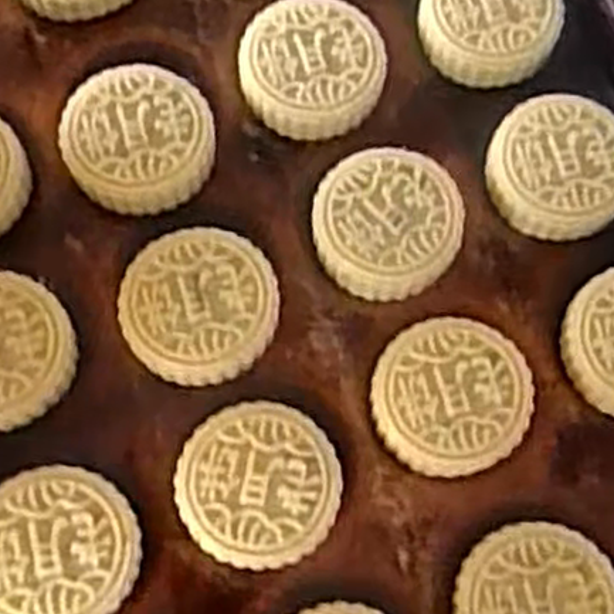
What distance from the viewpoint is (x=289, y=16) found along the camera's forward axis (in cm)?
53.7

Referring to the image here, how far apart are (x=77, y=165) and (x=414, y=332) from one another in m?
0.179

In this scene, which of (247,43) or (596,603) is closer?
(596,603)

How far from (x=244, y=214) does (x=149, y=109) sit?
2.72 inches

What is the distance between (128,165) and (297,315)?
107mm

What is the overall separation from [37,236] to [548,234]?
249 millimetres

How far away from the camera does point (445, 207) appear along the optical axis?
19.97 inches

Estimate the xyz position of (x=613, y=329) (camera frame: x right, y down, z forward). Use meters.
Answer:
(0.144, 0.011, 0.496)

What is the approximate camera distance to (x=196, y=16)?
0.562m

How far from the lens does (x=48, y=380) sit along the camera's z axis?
48.3cm

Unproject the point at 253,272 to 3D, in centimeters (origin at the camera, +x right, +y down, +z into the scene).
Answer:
(-2.5, -1.6, 50.0)

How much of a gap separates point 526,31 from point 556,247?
112mm

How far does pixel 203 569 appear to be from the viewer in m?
0.492

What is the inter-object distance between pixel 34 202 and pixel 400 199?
0.179 metres

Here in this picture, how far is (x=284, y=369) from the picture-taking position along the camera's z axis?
0.510m

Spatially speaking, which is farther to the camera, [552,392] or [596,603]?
[552,392]

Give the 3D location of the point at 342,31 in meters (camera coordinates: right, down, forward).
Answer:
(0.018, -0.138, 0.534)

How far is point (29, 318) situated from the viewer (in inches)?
19.24

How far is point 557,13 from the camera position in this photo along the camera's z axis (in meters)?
0.544

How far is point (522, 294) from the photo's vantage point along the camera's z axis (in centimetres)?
52.5
